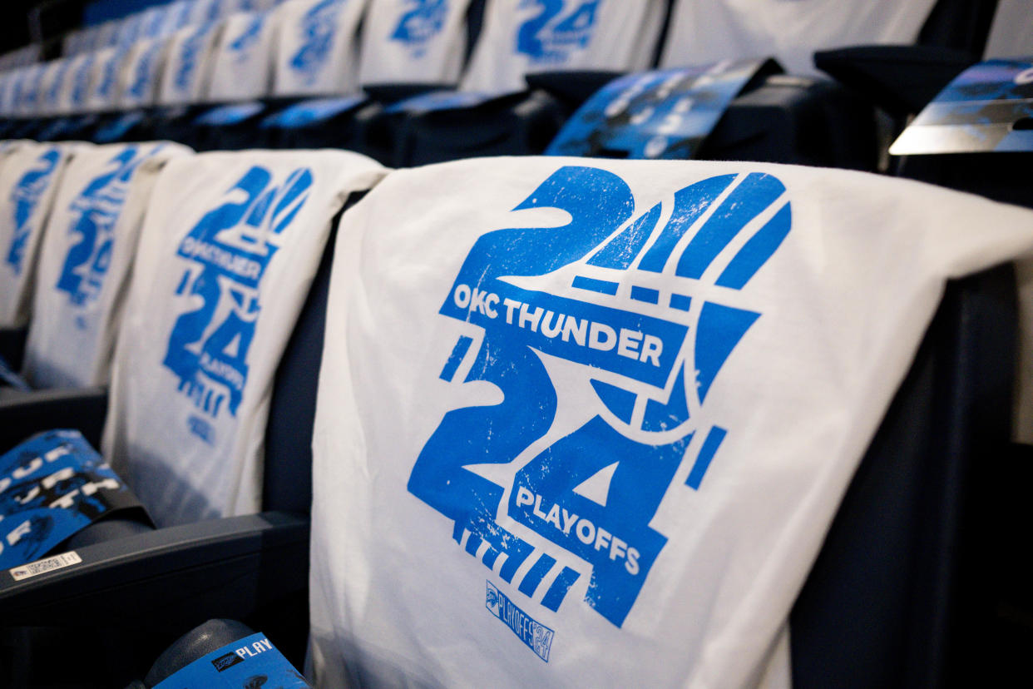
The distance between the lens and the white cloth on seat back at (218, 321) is 44.1 in.
